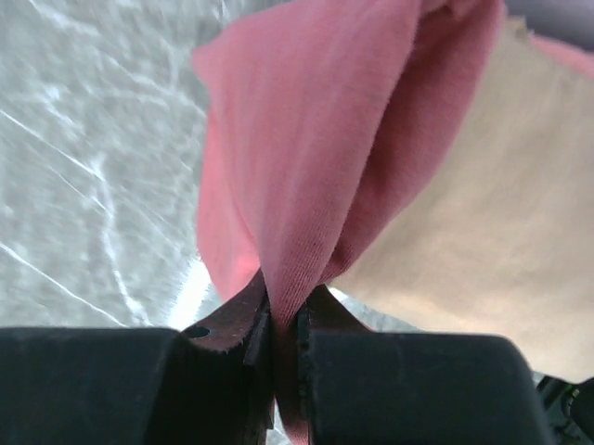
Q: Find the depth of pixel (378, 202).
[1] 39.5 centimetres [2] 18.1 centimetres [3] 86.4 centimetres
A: 2
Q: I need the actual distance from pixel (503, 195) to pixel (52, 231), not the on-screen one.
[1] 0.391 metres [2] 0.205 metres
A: 1
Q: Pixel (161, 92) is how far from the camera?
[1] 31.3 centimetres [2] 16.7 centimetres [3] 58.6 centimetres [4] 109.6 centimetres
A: 1
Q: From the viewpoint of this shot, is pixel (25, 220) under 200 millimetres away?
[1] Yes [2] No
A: 2
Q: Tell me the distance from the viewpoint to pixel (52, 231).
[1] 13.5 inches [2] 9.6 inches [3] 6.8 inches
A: 1
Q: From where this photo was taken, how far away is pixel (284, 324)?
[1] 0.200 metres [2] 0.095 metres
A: 2
